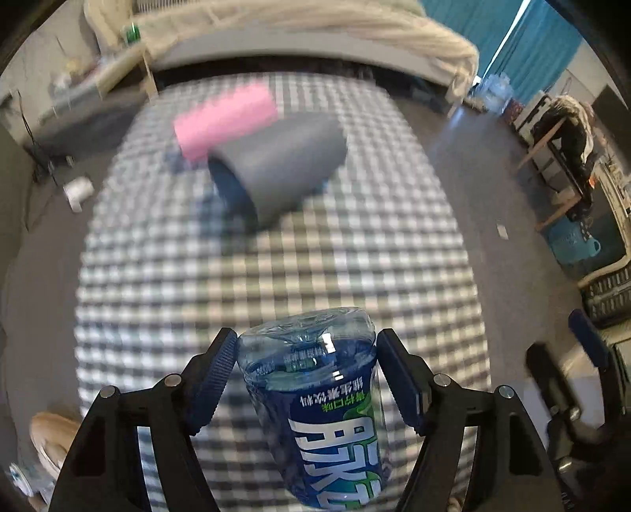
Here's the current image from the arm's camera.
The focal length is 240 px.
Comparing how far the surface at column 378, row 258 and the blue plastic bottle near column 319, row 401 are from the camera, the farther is the surface at column 378, row 258.
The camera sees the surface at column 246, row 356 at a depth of 10 cm.
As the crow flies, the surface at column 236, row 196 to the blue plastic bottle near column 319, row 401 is 17 cm.
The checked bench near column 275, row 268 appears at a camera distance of 19 cm.
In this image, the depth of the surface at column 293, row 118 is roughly 16 cm.
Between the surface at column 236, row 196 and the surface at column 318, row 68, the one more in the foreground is the surface at column 236, row 196.
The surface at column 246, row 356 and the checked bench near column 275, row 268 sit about 9 cm from each other.
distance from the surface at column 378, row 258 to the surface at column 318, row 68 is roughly 162 cm
